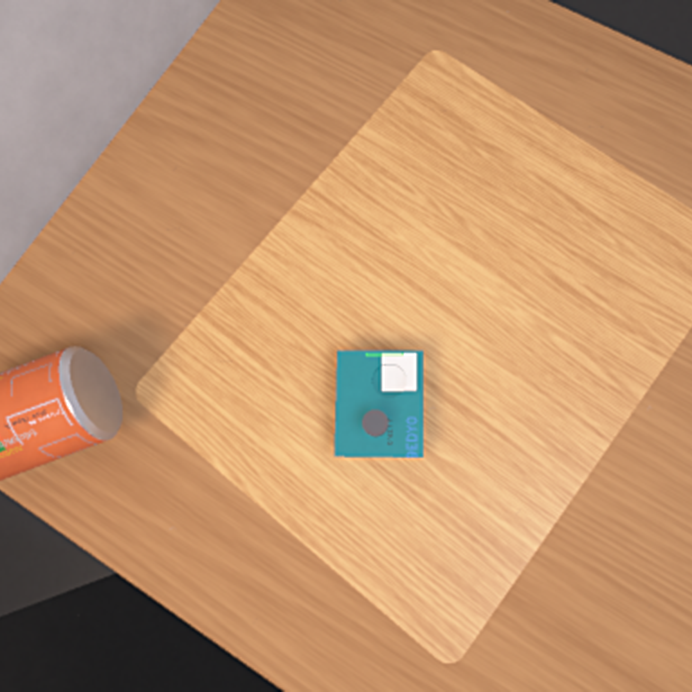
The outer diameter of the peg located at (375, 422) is 0.019 m.
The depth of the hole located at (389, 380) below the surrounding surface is 0.004 m.
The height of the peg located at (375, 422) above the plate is 0.010 m.
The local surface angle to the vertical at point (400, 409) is 90°.
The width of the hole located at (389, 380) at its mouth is 0.026 m.
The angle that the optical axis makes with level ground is 76°.
